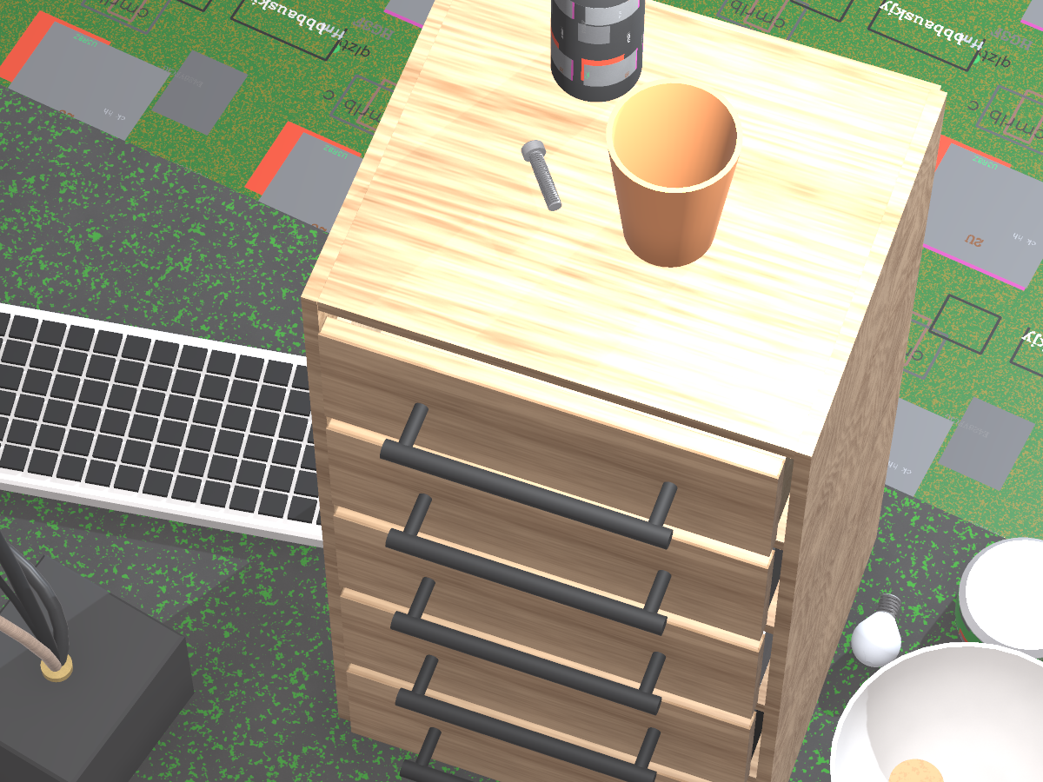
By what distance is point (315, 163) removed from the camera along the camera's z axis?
3686 mm

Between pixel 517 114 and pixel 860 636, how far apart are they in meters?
0.533

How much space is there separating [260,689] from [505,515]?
1.317 ft

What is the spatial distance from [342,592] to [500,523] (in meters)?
0.184

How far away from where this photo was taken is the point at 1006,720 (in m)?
2.572

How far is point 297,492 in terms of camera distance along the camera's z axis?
2652 mm

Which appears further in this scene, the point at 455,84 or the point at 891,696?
the point at 891,696

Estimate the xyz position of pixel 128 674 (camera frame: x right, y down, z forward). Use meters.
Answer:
(-0.238, 0.172, 2.514)

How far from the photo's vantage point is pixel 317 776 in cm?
257.2

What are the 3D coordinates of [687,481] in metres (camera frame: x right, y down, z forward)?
(0.086, 0.047, 2.146)

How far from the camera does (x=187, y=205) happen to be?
2780mm

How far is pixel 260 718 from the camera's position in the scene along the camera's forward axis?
102.04 inches

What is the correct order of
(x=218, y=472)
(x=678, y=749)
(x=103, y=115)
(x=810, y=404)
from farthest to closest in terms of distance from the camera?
(x=103, y=115), (x=218, y=472), (x=678, y=749), (x=810, y=404)

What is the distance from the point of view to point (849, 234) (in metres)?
2.168

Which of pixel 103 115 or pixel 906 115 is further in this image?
pixel 103 115

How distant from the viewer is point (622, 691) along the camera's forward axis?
91.07 inches

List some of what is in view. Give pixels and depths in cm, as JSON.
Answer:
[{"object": "bulb", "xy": [878, 634], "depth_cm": 258.6}, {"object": "bolt", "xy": [541, 173], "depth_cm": 217.6}]

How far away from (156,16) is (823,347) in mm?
1732
